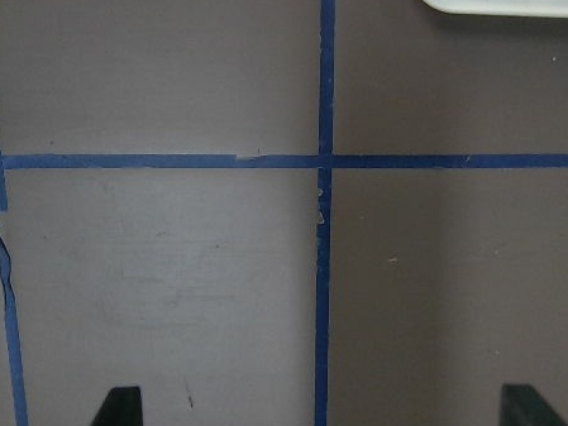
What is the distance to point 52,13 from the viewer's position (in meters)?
0.395

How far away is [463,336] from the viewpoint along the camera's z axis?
449 mm

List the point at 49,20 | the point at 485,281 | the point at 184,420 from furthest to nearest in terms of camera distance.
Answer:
1. the point at 184,420
2. the point at 485,281
3. the point at 49,20

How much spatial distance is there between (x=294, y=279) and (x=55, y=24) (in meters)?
0.248

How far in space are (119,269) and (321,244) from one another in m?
0.153

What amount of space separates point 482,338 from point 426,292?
56 millimetres

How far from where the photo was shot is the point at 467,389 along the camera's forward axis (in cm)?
46.0

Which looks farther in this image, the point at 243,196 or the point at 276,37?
the point at 243,196

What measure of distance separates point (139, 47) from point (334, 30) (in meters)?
0.134

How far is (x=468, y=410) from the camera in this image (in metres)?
0.464

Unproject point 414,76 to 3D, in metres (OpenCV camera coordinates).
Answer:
(0.089, -0.094, 0.402)

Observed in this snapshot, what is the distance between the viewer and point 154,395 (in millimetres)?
465

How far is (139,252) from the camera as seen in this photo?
43.7cm

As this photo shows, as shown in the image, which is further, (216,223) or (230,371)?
(230,371)

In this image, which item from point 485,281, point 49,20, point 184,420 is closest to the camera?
point 49,20

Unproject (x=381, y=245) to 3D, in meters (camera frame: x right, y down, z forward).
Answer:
(0.071, 0.024, 0.433)

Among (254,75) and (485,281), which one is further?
(485,281)

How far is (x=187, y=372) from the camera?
46.0 cm

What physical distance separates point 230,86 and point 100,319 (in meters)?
0.204

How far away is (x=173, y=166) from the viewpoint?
42.0 cm

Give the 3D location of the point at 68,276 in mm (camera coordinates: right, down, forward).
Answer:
(-163, 48, 442)

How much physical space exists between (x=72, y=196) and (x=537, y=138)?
334 millimetres

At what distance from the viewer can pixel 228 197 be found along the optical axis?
42.5 centimetres
